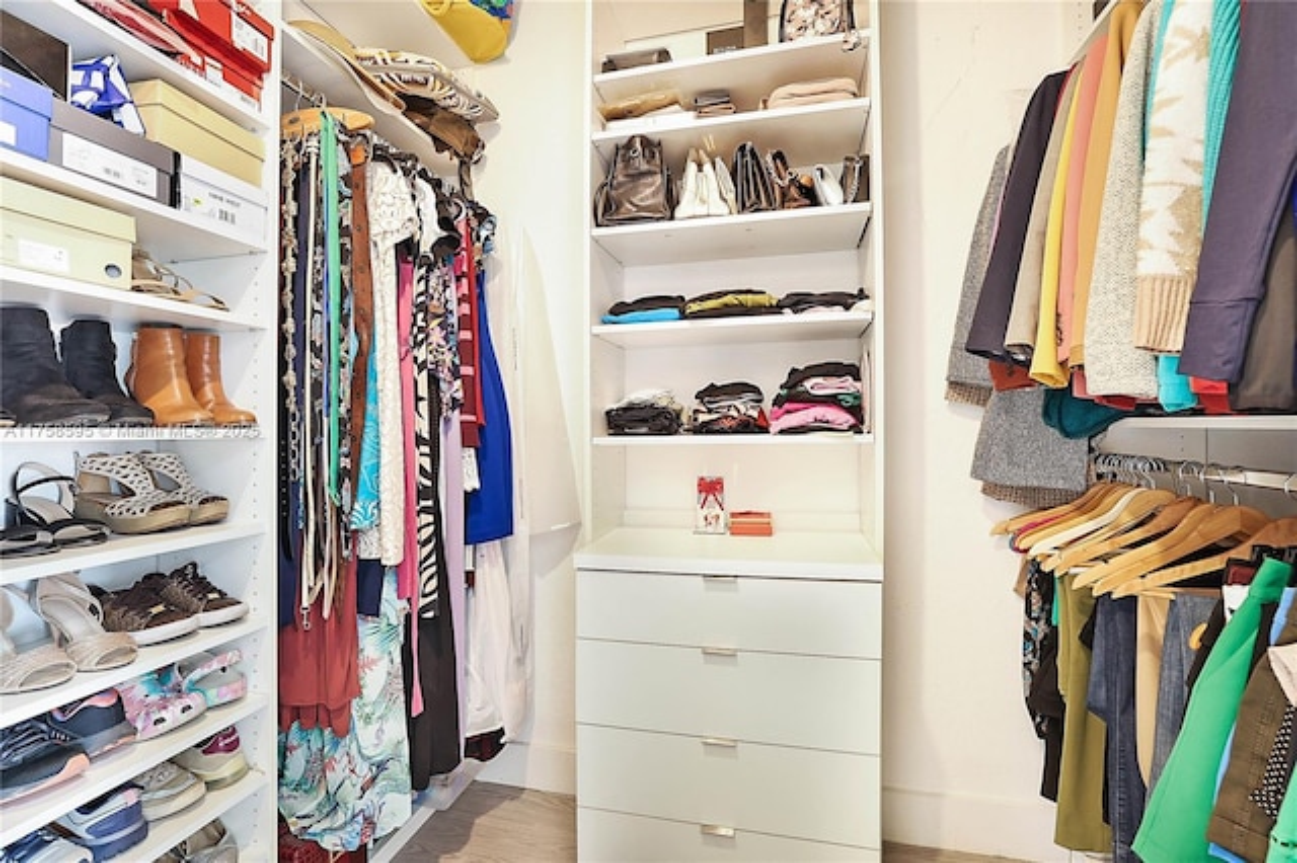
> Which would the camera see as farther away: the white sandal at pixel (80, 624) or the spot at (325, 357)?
the spot at (325, 357)
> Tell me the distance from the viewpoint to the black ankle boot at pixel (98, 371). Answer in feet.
4.7 ft
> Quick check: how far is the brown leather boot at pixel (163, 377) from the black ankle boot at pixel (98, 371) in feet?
0.3 ft
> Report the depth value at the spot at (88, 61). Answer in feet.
4.5 ft
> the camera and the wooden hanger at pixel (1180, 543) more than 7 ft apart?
no
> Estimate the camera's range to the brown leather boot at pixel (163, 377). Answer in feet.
4.9 ft
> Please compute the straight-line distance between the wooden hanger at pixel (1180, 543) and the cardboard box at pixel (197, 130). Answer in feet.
6.2 ft
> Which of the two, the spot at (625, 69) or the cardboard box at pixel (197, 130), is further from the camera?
the spot at (625, 69)
